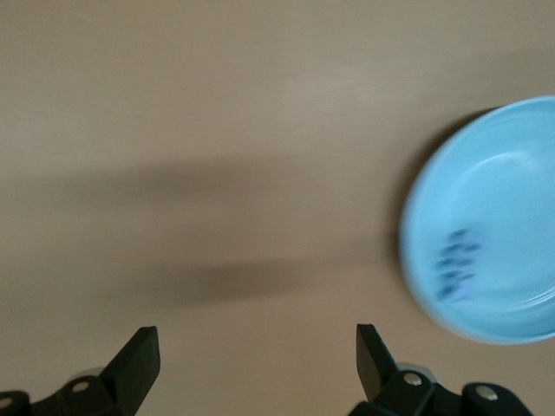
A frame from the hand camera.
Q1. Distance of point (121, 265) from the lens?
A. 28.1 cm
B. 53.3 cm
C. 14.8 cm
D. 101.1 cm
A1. A

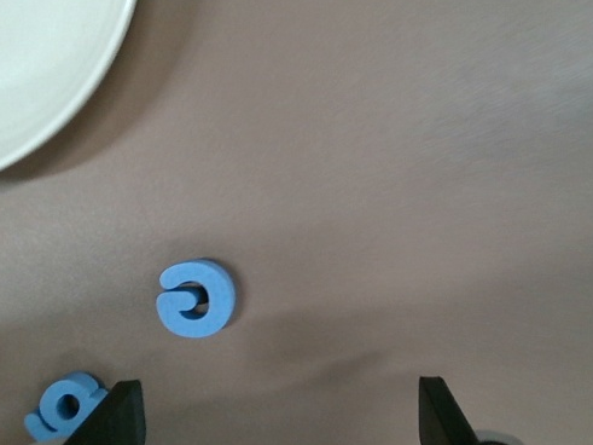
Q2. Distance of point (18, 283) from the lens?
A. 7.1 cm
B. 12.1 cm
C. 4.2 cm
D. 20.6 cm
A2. D

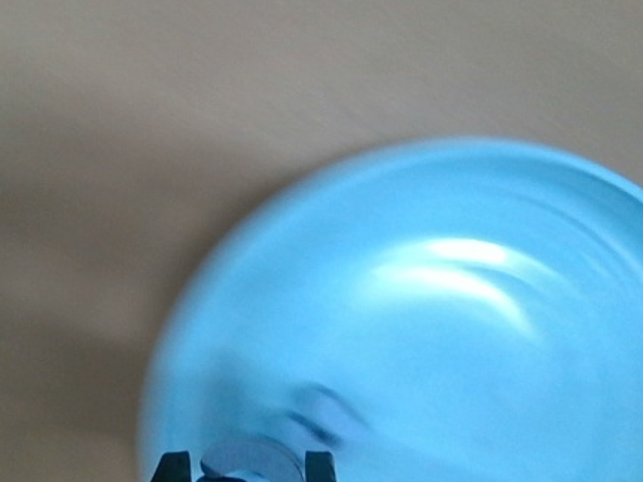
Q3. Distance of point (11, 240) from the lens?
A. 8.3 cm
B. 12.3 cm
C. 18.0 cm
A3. C

